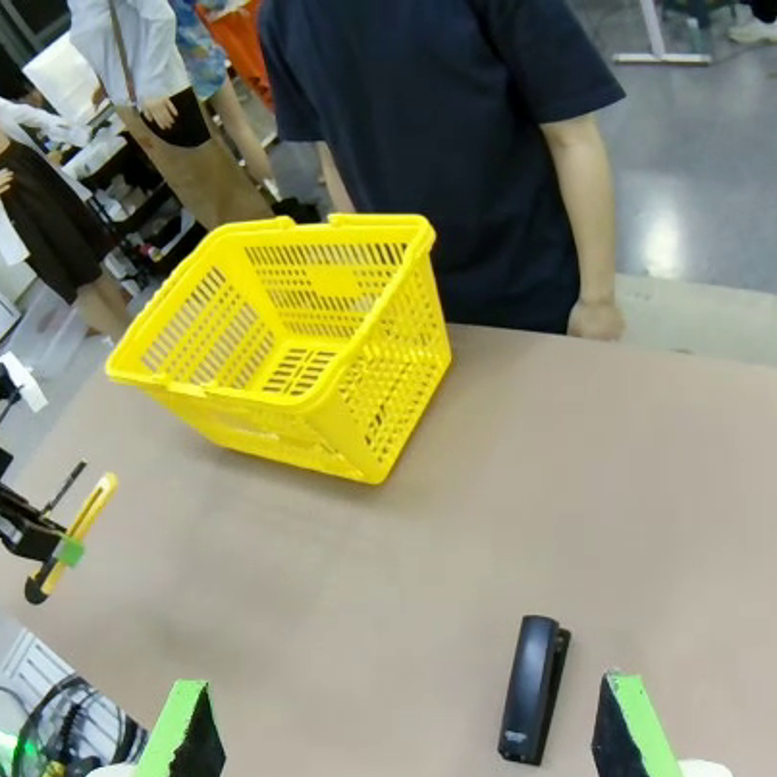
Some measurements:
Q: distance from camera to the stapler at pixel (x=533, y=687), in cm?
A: 52.4
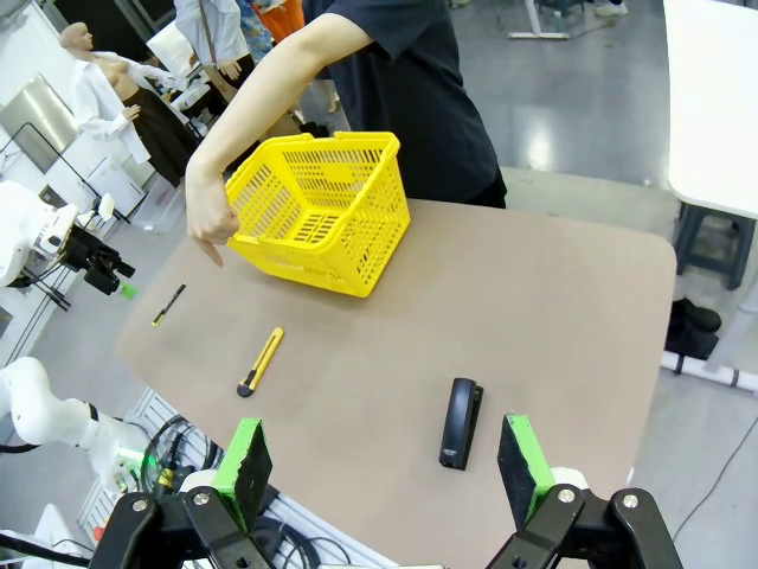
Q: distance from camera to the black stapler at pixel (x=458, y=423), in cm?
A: 52.4
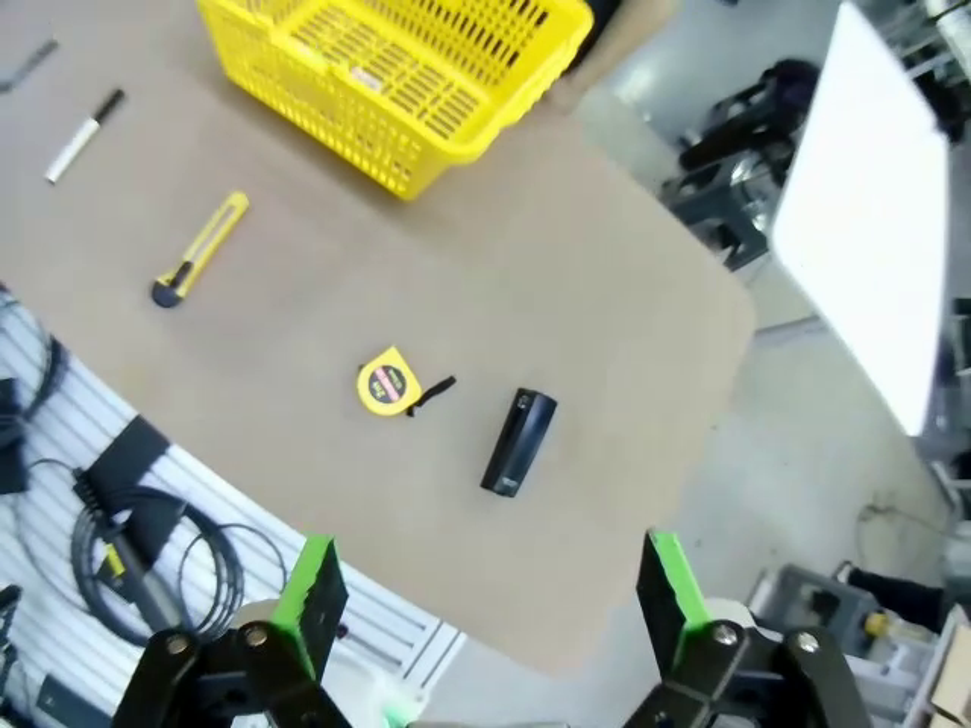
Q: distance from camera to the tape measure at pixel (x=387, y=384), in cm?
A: 54.9
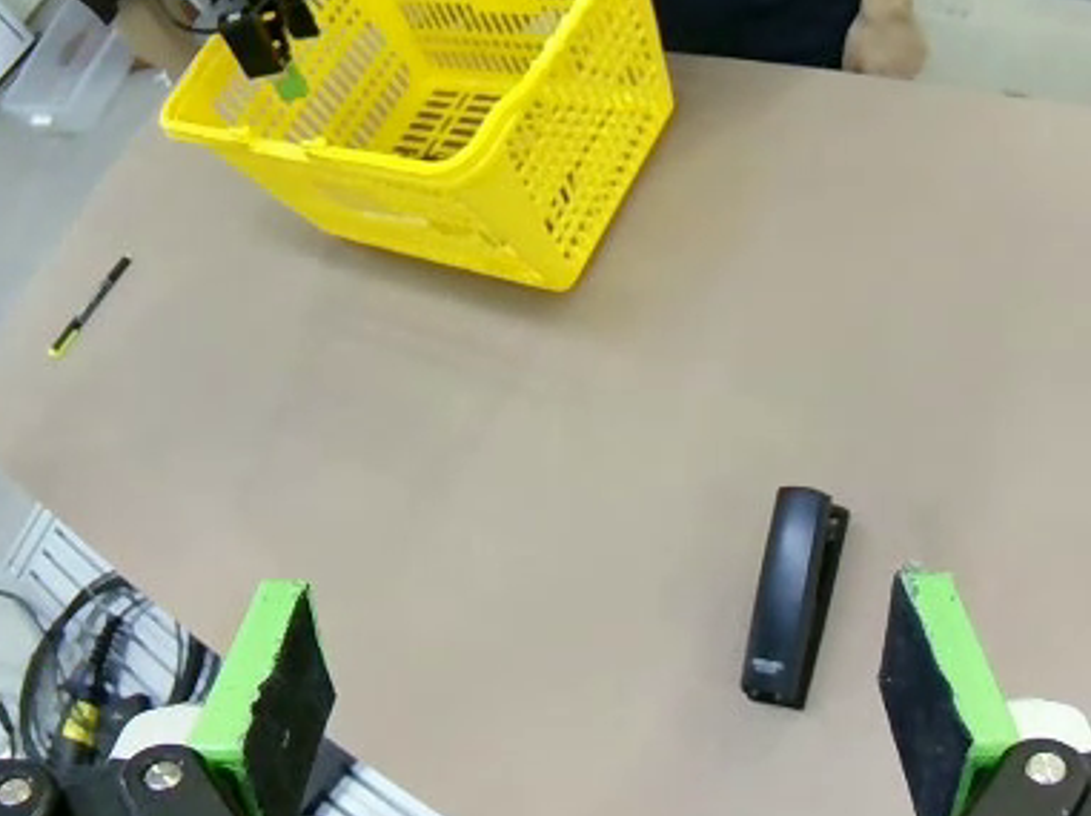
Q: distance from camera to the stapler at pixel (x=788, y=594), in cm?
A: 52.4
